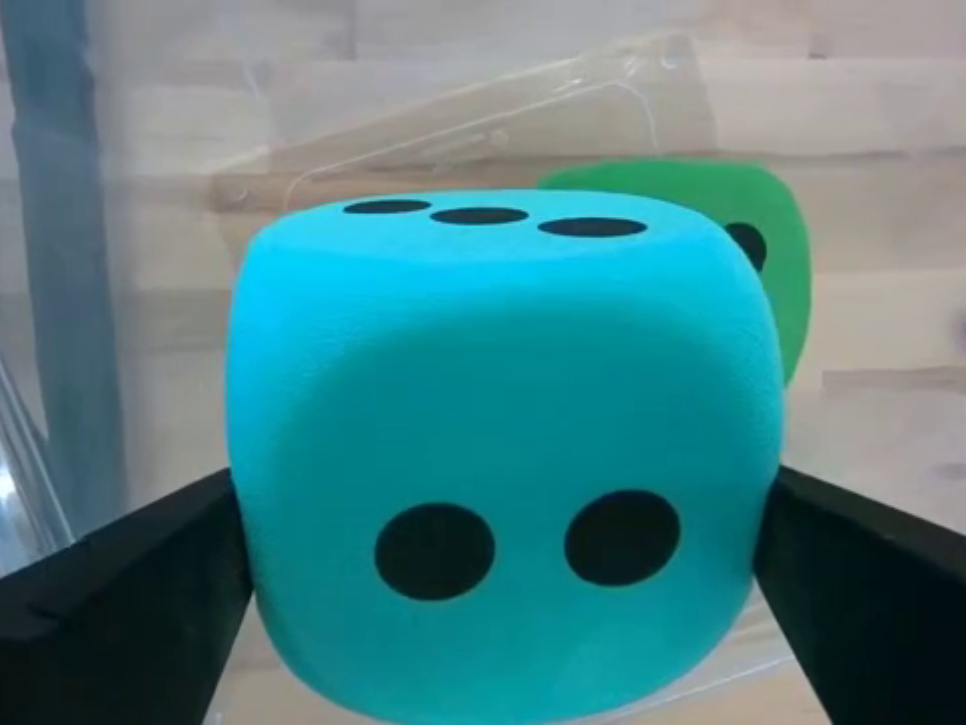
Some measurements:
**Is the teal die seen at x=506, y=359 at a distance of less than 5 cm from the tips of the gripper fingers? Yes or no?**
yes

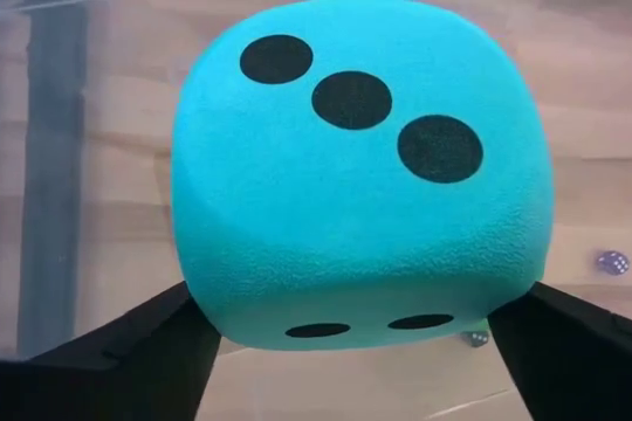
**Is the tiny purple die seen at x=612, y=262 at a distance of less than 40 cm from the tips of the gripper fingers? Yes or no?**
yes

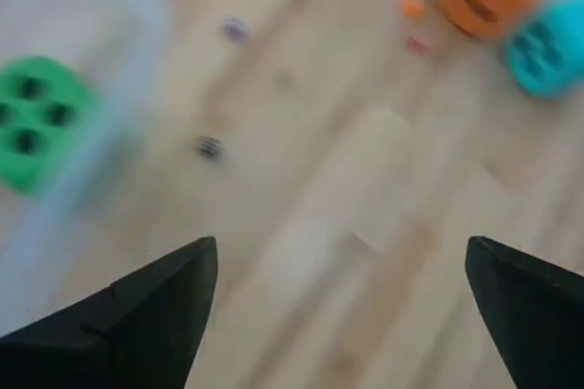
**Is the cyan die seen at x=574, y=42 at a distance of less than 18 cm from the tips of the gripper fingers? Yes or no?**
no

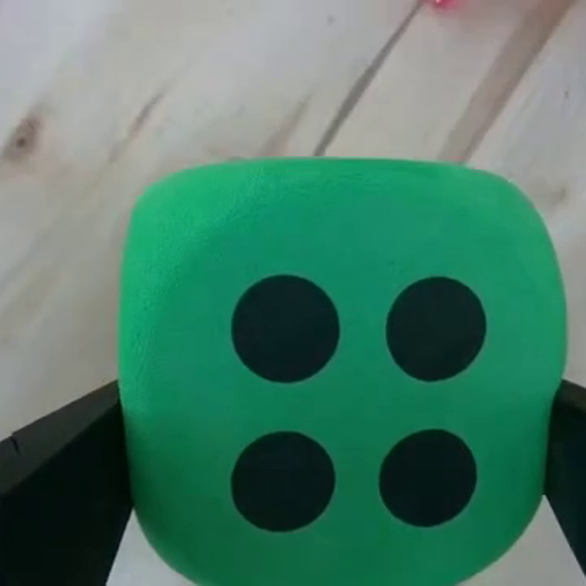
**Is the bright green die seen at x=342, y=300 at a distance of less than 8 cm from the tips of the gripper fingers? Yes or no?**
yes

